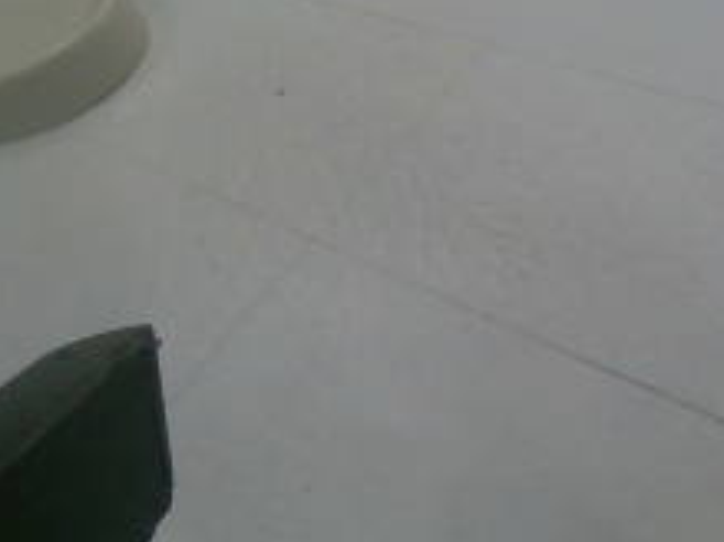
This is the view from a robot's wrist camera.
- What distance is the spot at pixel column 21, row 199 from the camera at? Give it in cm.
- 23.6 centimeters
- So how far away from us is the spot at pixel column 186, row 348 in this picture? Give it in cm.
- 18.7 centimeters
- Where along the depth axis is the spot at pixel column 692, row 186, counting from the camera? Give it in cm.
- 18.2 centimeters
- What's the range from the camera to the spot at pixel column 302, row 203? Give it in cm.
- 21.0 centimeters
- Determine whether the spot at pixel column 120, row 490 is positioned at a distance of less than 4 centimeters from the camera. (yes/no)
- no
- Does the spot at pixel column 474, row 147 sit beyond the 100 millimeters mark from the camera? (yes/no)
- yes
